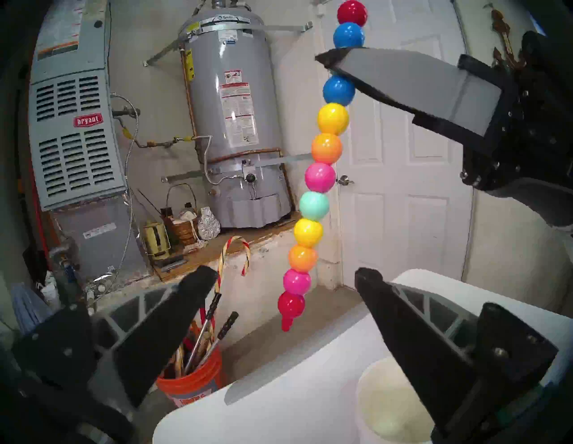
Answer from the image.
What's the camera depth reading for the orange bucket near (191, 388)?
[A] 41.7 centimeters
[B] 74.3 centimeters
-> B
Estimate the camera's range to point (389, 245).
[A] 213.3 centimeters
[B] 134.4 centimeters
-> B
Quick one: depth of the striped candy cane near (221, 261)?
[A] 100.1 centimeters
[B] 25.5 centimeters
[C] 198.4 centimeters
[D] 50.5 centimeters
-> A
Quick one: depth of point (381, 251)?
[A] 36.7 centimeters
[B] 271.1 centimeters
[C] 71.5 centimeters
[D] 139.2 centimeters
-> D
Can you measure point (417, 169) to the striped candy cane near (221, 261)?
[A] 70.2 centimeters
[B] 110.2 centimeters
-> B
